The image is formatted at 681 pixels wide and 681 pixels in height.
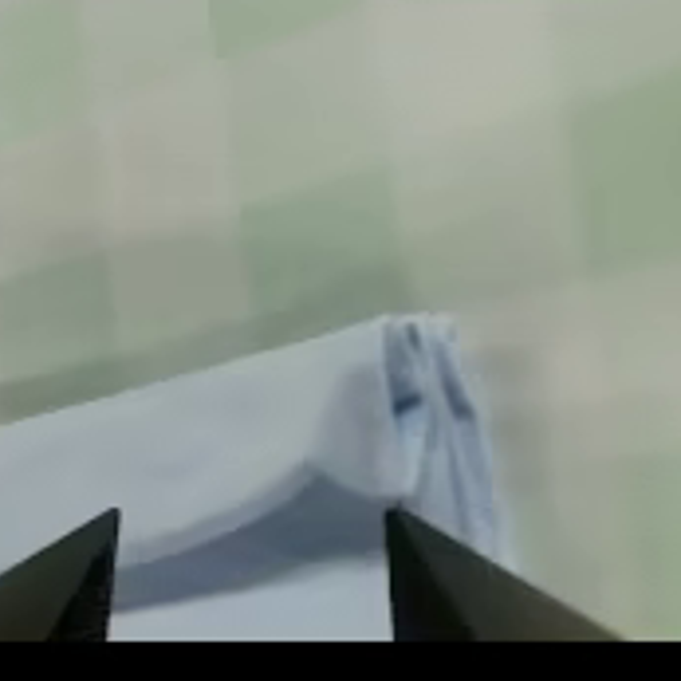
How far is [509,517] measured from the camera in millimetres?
197

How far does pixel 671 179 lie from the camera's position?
0.195 m

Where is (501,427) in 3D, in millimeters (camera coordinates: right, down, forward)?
(35, 19, 199)

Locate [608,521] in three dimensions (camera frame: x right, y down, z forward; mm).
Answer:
(55, 37, 192)

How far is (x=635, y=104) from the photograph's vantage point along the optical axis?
0.198m

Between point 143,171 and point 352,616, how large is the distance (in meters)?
0.123

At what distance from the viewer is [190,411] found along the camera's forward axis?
221mm

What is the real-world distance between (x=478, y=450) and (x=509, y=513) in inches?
0.58

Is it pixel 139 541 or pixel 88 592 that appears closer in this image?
pixel 88 592

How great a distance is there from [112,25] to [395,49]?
0.080 m

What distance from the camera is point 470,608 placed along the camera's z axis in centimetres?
15.0

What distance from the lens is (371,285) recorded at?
211mm

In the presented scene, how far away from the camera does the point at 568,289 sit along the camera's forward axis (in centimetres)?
19.8

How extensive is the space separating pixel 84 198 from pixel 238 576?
0.108 m

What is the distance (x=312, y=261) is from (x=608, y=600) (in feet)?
0.320

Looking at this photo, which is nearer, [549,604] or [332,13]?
[549,604]

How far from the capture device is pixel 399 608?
0.616 ft

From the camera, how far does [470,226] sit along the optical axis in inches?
8.09

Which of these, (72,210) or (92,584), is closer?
(92,584)

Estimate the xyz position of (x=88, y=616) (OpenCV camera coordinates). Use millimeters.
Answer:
(-47, 52, 164)

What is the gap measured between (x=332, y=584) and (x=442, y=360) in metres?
0.057
